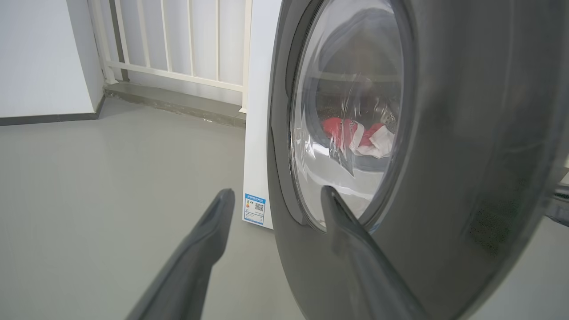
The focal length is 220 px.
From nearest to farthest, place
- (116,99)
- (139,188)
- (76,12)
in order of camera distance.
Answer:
(139,188)
(76,12)
(116,99)

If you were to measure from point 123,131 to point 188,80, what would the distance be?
44.1 centimetres

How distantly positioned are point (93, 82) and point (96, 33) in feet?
0.913

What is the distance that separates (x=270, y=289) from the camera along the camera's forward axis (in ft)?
1.738

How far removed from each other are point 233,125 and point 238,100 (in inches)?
6.34

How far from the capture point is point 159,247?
1.939ft

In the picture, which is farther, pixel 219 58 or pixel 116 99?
pixel 116 99

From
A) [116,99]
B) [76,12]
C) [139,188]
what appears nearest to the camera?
[139,188]

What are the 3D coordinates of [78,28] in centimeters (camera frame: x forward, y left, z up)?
(100.5, 101.1, 63.1)

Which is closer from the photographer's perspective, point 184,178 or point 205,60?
point 184,178

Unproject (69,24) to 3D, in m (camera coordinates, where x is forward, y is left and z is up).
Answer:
(0.953, 1.008, 0.624)

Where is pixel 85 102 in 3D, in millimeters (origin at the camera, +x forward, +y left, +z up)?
(1126, 1068, 290)

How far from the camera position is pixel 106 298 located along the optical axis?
17.97 inches

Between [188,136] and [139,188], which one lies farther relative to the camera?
[188,136]

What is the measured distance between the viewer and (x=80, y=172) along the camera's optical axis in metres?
0.811

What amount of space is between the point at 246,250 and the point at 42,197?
710 mm

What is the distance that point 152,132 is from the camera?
1154mm

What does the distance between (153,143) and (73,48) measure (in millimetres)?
610

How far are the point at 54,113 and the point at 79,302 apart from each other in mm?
1167

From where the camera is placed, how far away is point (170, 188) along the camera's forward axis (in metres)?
0.805

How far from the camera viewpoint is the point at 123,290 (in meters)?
0.479

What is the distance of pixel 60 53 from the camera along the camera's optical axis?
3.250 feet

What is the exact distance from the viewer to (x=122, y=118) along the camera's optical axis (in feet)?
4.156
